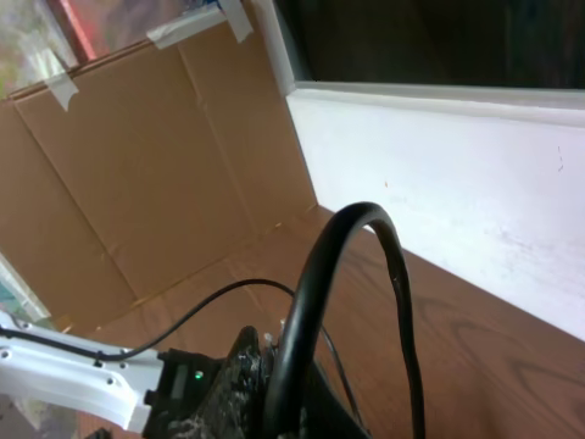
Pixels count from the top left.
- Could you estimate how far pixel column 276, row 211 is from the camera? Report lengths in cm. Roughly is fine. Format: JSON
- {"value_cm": 120}
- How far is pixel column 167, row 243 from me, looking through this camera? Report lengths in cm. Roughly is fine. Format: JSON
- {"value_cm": 107}
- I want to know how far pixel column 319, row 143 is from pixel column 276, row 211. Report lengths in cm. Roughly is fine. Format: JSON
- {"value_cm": 26}
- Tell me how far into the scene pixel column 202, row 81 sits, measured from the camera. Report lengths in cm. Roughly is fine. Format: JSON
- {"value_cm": 96}
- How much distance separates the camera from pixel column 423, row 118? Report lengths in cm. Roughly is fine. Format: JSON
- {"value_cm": 70}
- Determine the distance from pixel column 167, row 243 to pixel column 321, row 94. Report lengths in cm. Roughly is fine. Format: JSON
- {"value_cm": 56}
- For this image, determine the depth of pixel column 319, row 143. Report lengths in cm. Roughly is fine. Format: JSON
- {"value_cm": 107}
